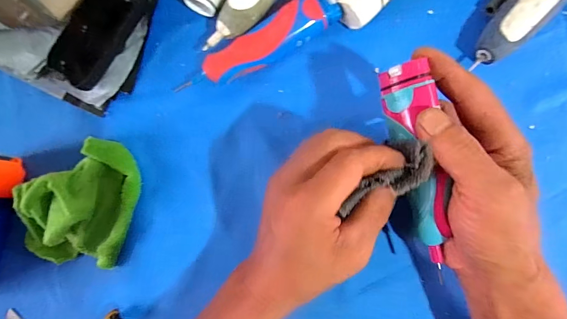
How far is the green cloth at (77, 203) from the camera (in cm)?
28.6
